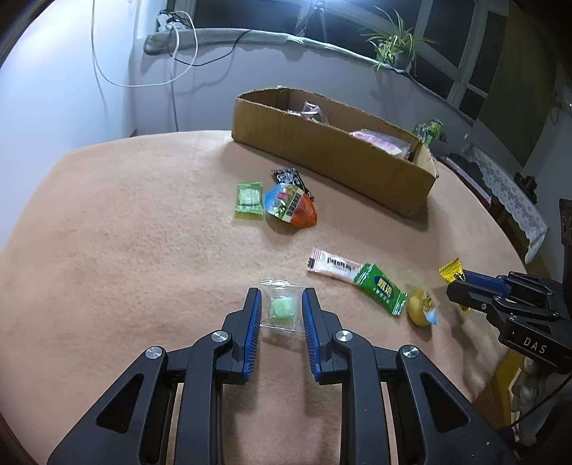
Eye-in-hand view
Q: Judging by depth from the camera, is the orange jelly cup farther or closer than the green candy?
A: farther
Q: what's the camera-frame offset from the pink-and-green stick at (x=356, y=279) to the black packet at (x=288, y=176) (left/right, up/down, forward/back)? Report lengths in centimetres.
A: 4.8 to the left, 9.3 up, 6.5 forward
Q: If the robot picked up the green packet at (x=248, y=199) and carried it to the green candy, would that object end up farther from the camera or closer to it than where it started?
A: closer
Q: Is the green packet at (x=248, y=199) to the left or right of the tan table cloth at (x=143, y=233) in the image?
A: right
